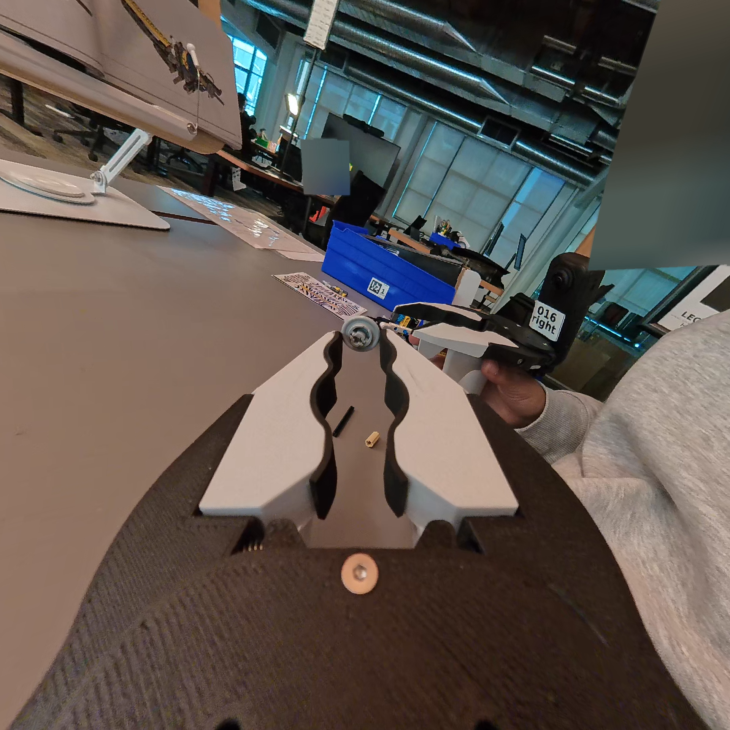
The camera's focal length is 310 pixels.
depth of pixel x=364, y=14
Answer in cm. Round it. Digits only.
418
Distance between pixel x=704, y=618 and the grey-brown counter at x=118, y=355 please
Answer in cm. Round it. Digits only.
37
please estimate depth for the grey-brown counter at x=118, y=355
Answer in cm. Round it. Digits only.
22
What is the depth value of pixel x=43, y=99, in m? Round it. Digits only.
4.12
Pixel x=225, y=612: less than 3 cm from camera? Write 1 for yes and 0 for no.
0
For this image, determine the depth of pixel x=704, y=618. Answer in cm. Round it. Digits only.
15
